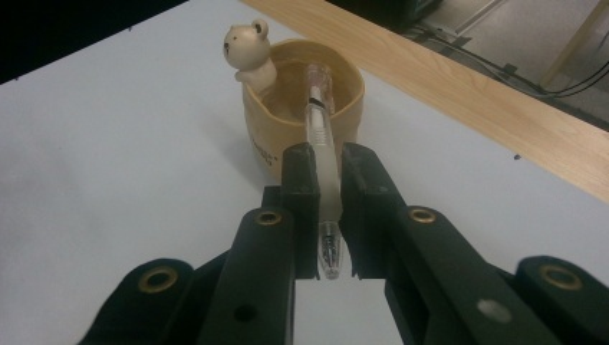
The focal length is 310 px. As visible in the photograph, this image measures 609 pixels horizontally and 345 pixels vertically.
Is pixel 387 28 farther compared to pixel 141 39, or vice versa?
pixel 387 28

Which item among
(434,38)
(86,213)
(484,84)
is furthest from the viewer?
(434,38)

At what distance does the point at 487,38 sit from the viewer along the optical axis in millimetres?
1588

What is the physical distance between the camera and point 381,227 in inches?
3.13

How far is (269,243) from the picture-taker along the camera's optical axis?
6.7 centimetres

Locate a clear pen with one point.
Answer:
(322, 154)

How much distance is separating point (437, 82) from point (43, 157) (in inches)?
14.77

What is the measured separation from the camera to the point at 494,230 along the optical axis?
0.21 meters

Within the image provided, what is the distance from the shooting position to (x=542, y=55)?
1493mm

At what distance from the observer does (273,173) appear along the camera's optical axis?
221 mm

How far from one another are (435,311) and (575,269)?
3.1 cm

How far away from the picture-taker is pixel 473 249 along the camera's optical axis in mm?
63

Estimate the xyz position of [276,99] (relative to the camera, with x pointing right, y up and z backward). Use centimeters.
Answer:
(-1.9, 5.0, -21.6)

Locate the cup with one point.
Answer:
[345,108]

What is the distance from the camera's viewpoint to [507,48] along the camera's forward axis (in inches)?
60.49

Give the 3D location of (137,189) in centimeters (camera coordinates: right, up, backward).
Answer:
(-12.8, -1.3, -23.8)

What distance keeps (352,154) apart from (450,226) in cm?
3.8

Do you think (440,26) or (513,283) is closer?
(513,283)

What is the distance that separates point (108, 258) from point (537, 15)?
88.56 inches
